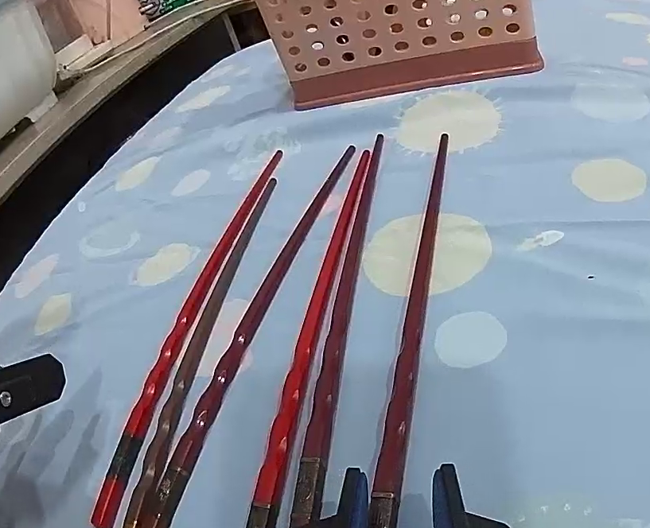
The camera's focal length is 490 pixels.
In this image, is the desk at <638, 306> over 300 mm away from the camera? No.
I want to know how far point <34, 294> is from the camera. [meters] The depth is 0.318 m.
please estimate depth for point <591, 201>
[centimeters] The camera is 18.9 cm from point <591, 201>.
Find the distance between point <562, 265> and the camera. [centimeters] Depth: 16.9 cm.
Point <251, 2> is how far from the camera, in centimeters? Approximately 76.2 cm.
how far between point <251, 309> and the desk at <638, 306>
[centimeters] Somewhere around 15.1 cm.
